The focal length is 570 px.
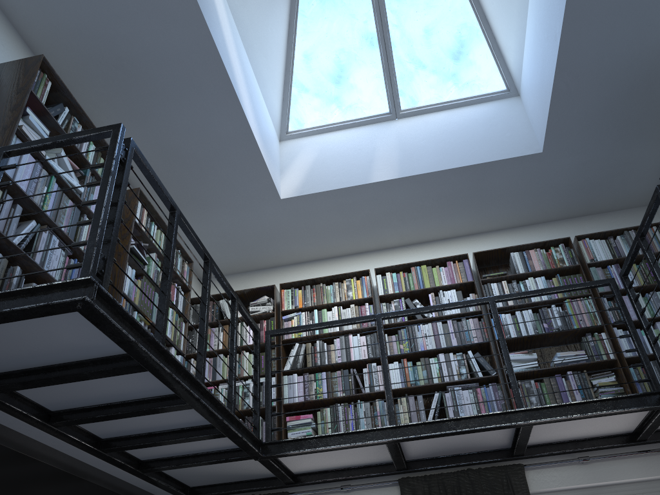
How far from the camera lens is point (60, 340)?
244 cm

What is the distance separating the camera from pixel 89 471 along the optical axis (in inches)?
144

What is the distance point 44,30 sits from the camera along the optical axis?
11.5 feet

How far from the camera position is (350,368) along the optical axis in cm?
475

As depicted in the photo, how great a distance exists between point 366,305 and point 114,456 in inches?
92.1

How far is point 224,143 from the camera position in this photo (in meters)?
4.37

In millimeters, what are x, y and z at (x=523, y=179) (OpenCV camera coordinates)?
(1687, -393, 4973)

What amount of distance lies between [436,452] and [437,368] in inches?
25.0

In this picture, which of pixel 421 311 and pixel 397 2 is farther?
pixel 397 2

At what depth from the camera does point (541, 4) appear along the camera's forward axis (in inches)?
160

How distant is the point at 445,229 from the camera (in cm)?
549

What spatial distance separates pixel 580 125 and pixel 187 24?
3036 millimetres

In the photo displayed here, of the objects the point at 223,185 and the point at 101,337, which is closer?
the point at 101,337

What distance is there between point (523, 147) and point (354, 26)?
5.81ft

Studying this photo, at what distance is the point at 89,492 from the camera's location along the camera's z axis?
361cm

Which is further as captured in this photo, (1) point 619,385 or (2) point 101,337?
(1) point 619,385

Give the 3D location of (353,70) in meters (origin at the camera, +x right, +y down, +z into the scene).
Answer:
(0.21, -1.38, 5.10)

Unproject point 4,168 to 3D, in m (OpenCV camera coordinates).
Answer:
(-1.48, -0.25, 2.59)

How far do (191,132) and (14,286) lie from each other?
191cm

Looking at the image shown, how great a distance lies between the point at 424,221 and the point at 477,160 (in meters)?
0.84

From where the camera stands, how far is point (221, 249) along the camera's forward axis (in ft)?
18.0

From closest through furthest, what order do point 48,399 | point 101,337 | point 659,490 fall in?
point 101,337
point 48,399
point 659,490

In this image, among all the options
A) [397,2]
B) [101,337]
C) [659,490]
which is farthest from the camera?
[397,2]
